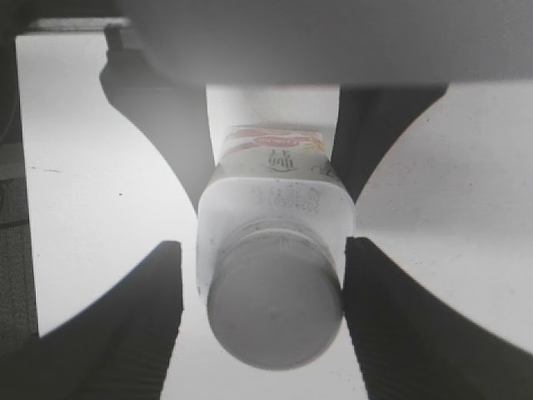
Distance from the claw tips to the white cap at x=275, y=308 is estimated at eleven millimetres.
